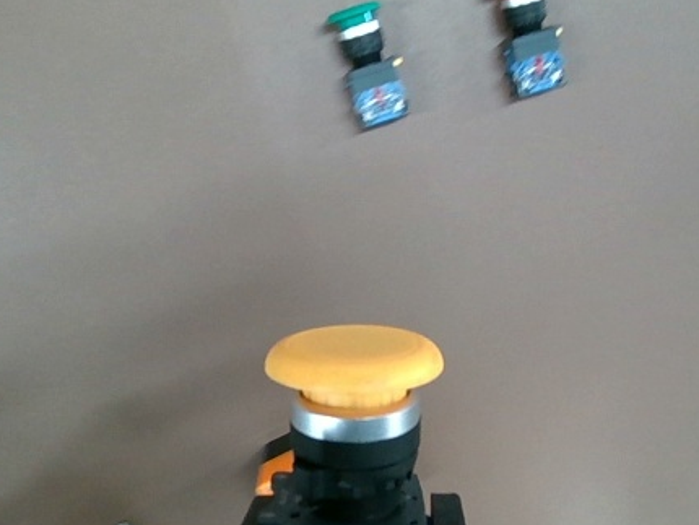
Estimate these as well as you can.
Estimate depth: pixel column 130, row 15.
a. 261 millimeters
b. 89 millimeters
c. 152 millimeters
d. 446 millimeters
d
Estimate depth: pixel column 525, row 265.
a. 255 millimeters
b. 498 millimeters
b
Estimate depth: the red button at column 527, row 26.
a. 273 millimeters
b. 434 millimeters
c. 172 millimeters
b
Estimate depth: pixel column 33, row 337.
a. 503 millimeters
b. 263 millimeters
a
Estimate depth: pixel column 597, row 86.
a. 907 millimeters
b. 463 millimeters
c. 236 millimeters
b
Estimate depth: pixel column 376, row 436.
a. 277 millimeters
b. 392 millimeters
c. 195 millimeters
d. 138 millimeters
d
